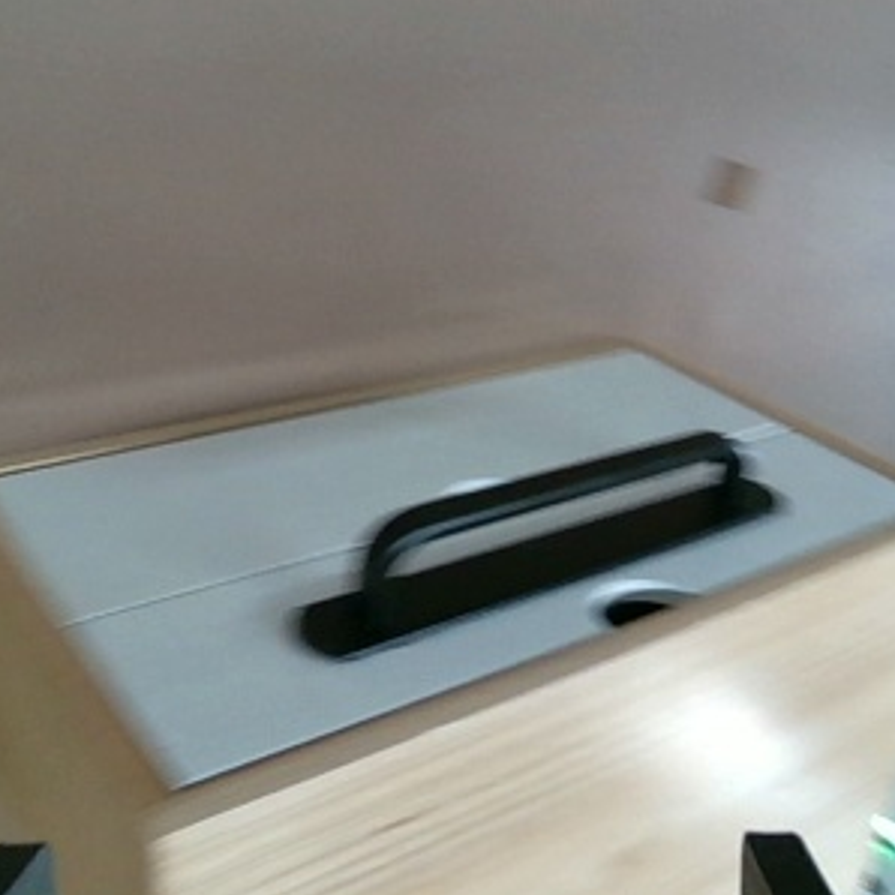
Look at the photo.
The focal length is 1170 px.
* **the handle at pixel (548, 539) width estimate:** 4 centimeters
* **the handle at pixel (548, 539) distance to camera:** 40 centimeters
